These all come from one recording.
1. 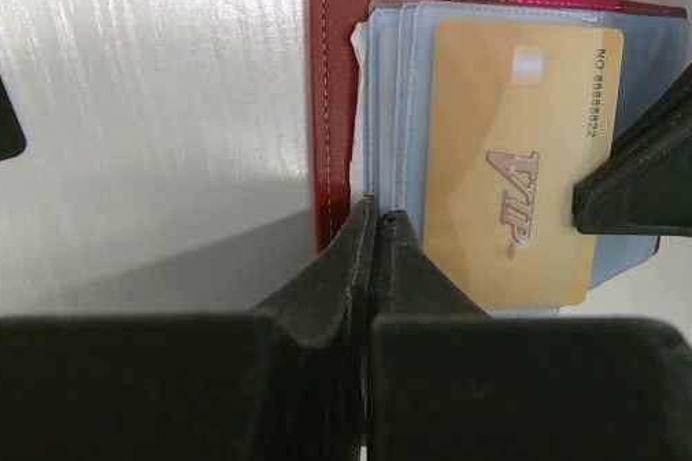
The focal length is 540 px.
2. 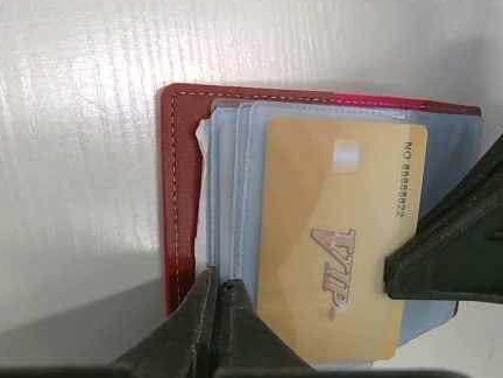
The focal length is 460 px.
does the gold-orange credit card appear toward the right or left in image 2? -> right
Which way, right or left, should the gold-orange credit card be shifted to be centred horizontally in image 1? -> left
